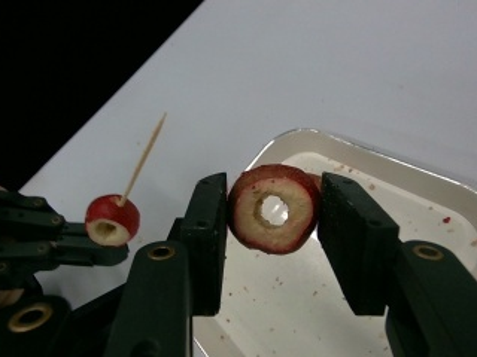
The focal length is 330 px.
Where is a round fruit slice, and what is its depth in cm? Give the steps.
Pixel: (275, 182)
Opposite edges: (274, 164), (274, 253)
Apparent size = 253 - 164 = 89 px
Real size: about 2.5 cm
Depth = focal length * real size / apparent size = 330 * 2.5 / 89 = 9.3 cm
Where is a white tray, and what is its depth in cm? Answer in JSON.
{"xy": [286, 316], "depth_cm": 18.0}
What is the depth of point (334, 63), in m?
0.279
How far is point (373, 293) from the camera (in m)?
0.072
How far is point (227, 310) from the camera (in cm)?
20.0
